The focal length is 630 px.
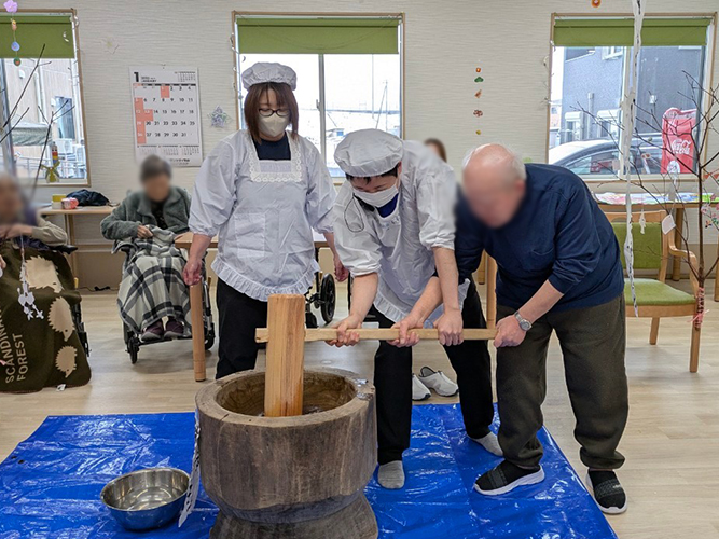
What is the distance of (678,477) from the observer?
209 centimetres

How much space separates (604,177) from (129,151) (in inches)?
161

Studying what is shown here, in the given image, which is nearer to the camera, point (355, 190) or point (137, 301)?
point (355, 190)

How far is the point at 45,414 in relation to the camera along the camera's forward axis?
103 inches

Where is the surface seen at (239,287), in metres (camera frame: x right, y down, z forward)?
(-0.41, 0.06, 2.15)

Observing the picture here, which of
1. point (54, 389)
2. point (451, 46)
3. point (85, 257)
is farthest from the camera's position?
point (451, 46)

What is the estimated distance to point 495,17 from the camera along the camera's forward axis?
4725 mm

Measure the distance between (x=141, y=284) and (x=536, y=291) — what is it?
2101mm

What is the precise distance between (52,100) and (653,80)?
18.2 feet

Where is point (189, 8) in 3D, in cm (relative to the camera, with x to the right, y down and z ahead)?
(-122, -187, 449)

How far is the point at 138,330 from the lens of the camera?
3146mm

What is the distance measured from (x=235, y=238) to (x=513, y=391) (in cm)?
104

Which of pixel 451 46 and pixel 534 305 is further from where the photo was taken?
pixel 451 46

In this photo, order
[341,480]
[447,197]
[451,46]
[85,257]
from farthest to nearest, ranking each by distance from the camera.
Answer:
[451,46]
[85,257]
[341,480]
[447,197]

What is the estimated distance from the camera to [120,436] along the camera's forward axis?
237 cm

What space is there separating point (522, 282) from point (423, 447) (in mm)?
801

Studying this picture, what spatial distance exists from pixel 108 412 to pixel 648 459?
211 cm

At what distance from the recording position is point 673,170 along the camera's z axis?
471cm

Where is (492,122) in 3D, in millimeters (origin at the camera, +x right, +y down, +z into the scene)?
(888, -986, 4212)

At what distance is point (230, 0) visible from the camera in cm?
469

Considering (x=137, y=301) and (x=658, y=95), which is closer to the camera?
(x=137, y=301)

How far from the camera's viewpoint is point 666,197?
186 inches

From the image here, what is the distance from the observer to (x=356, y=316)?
177 cm
